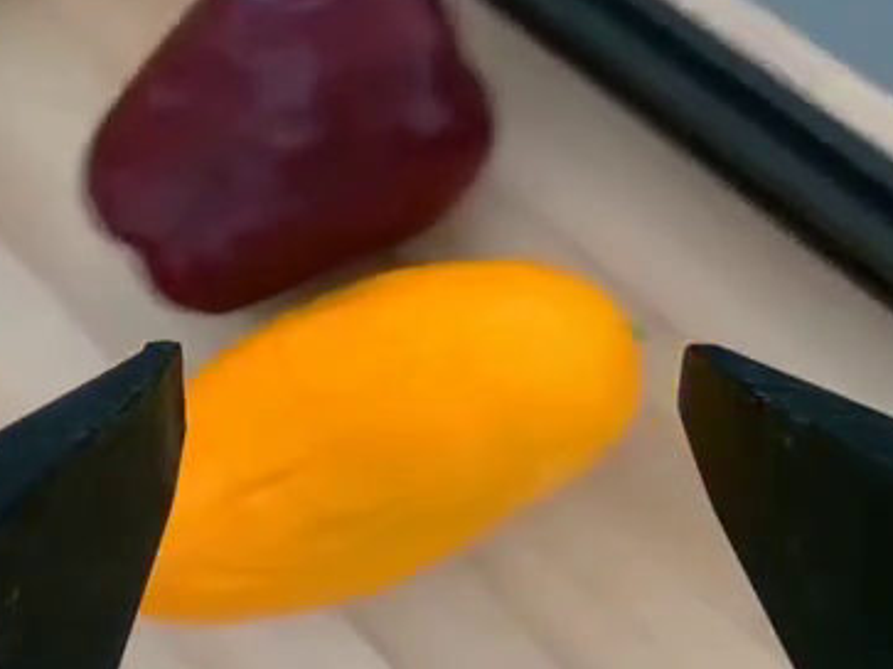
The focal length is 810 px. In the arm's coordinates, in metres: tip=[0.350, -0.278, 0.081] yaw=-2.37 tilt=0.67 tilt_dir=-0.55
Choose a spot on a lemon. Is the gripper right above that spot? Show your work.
Lemon: at (389, 431)
Going straight down, the gripper lands at: (466, 389)
Offset right in the image ≈ -0.013 m
Offset up in the image ≈ -0.007 m
Image right, in the arm's axes = (cos(yaw), sin(yaw)) = (cos(-2.37), sin(-2.37)) = (-0.717, -0.697)
Image up, in the arm's axes = (-sin(yaw), cos(yaw)) = (0.697, -0.717)
Move = offset right * image right + offset up * image up = -0.013 * (-0.717, -0.697) + (-0.007) * (0.697, -0.717) = (0.004, 0.014) m
Goal = tip + move = (0.350, -0.278) + (0.004, 0.014) = (0.354, -0.264) m
Distance to move = sqrt(0.004^2 + 0.014^2) = 0.015 m
Lined up (within 0.02 m)? 0.015 < 0.02, so yes
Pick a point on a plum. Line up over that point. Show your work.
Plum: at (291, 121)
Going straight down, the gripper lands at: (466, 389)
Offset right in the image ≈ -0.029 m
Offset up in the image ≈ 0.046 m
Image right, in the arm's axes = (cos(yaw), sin(yaw)) = (cos(-2.37), sin(-2.37)) = (-0.717, -0.697)
Image up, in the arm's axes = (-sin(yaw), cos(yaw)) = (0.697, -0.717)
Move = offset right * image right + offset up * image up = -0.029 * (-0.717, -0.697) + 0.046 * (0.697, -0.717) = (0.053, -0.013) m
Goal = tip + move = (0.350, -0.278) + (0.053, -0.013) = (0.403, -0.291) m
Distance to move = sqrt(0.053^2 + (-0.013)^2) = 0.055 m
Lined up before moving (within 0.02 m)? 0.055 >= 0.02, so no
